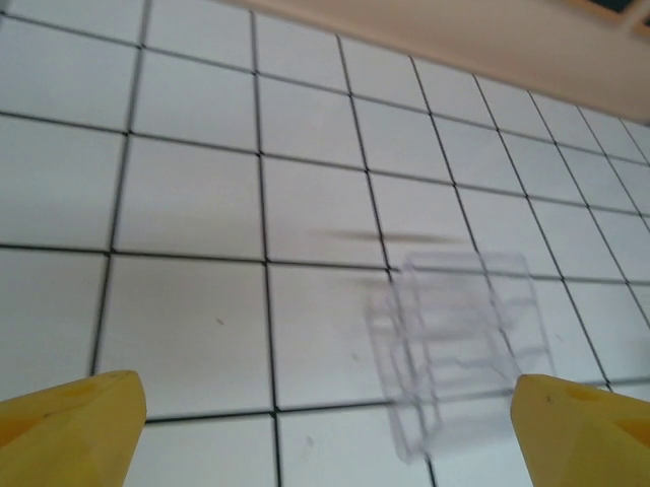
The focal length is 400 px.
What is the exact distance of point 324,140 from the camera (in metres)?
0.368

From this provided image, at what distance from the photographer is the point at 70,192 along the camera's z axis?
0.845 ft

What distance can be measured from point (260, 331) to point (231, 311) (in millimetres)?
23

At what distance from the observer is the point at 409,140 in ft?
1.358

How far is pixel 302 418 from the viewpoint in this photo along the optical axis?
242 mm

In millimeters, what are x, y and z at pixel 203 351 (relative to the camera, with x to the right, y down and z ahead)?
(-72, 63, 240)

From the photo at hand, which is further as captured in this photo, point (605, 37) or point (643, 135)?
point (643, 135)

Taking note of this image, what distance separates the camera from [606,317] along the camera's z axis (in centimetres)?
39.1

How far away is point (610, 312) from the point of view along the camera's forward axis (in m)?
0.396

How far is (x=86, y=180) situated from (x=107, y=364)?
12.5 cm

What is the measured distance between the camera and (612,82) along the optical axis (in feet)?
2.059

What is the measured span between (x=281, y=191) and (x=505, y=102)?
37.4 cm

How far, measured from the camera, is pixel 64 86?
0.295m

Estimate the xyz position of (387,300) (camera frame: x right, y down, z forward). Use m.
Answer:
(0.049, 0.042, 0.306)

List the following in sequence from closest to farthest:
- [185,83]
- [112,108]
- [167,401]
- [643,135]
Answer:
[167,401], [112,108], [185,83], [643,135]

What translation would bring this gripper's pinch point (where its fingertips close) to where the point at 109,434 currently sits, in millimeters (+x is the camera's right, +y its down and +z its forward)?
(-44, 4, -14)

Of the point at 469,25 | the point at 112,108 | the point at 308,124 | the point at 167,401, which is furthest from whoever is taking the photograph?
the point at 469,25

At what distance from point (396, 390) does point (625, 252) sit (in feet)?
1.195

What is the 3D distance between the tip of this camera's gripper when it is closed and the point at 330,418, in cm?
17.0

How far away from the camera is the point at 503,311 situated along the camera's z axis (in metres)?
0.344

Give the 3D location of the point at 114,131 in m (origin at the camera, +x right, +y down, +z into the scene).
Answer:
(-0.153, -0.084, 0.292)

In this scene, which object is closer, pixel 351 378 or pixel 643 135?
pixel 351 378

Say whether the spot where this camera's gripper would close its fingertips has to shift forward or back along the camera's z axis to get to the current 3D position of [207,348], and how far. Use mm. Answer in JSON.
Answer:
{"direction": "forward", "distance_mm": 148}

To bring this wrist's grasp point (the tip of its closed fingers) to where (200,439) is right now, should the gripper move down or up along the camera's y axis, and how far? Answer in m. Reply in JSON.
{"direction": "down", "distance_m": 0.071}

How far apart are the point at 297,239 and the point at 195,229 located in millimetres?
74

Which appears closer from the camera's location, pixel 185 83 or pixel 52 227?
pixel 52 227

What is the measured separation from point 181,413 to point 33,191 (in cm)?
16.6
